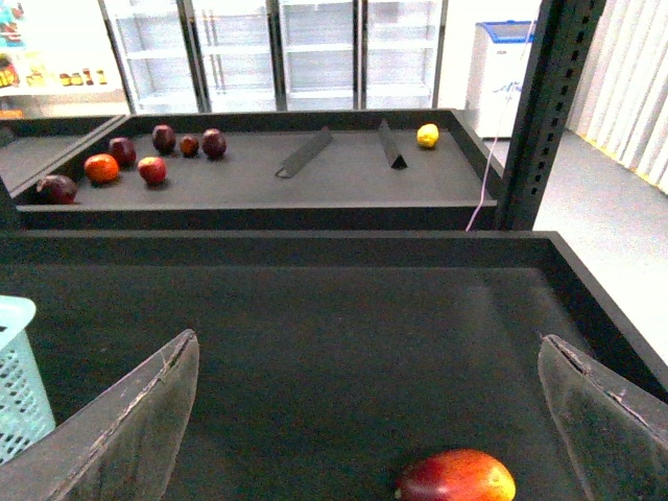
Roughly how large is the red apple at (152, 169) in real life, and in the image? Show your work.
True size ≈ 6.9 cm
Edges: (152, 157), (152, 184)
Size in pixels = 184 - 157 = 27 px
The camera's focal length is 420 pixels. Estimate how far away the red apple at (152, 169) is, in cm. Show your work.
Distance from the camera = focal length * true size / size in pixels = 420 * 6.9 / 27 = 107.3 cm
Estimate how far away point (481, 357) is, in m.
0.60
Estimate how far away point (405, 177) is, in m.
1.09
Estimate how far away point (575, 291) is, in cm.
65.5
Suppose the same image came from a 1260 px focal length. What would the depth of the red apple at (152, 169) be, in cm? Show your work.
Distance from the camera = focal length * true size / size in pixels = 1260 * 6.9 / 27 = 322.0 cm
